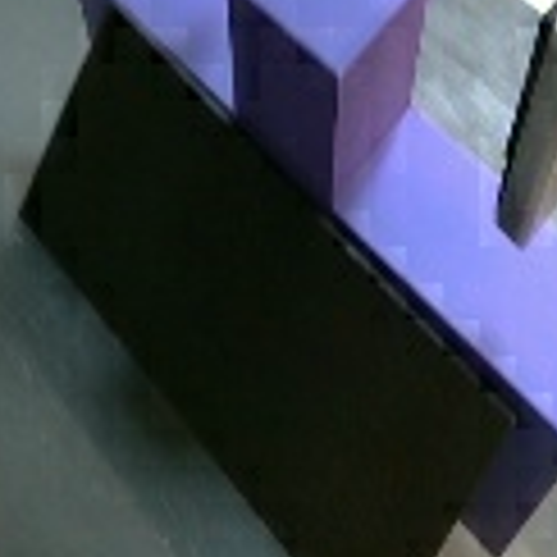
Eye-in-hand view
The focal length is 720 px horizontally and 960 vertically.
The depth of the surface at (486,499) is eighteen centimetres.
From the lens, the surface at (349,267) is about fifteen centimetres away.
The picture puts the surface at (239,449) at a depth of sixteen centimetres.
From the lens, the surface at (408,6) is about fourteen centimetres away.
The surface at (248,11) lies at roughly fourteen centimetres from the camera.
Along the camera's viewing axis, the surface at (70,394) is fifteen centimetres out.
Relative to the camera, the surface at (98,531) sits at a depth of thirteen centimetres.
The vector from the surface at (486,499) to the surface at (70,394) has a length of ten centimetres.
